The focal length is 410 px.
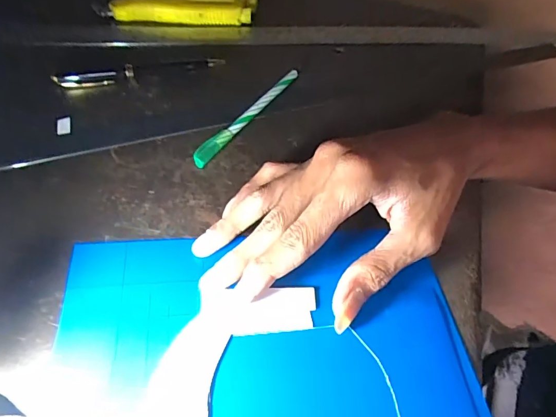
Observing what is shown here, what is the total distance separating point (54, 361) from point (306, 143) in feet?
0.71

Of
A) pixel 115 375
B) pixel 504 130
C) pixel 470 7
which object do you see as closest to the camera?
pixel 115 375

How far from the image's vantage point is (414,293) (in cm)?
23.6

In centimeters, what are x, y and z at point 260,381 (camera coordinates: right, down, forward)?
(-0.9, 8.6, 20.0)

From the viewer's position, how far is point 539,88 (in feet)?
2.37

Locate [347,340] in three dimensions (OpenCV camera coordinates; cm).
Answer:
(3.6, 6.9, 21.4)

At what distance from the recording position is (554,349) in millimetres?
372

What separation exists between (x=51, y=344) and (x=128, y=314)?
1.52 inches

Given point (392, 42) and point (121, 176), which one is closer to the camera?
point (121, 176)

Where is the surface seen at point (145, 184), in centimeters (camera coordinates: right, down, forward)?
(-8.8, -1.6, 27.1)

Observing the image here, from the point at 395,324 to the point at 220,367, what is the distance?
3.83 inches

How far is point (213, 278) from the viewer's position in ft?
0.72

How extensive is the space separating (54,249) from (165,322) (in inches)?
3.19

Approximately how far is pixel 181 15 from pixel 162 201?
231mm

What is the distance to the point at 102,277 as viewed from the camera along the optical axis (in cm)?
22.3

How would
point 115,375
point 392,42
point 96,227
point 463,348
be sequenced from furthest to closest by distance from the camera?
point 392,42 → point 96,227 → point 463,348 → point 115,375

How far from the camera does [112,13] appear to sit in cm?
39.9

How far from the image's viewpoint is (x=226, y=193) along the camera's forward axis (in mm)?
272

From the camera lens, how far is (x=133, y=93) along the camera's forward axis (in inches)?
13.07

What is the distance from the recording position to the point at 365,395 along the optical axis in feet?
0.65

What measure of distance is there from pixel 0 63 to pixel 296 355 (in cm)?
30.7

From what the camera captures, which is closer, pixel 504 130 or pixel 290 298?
pixel 290 298

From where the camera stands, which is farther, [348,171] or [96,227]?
[96,227]
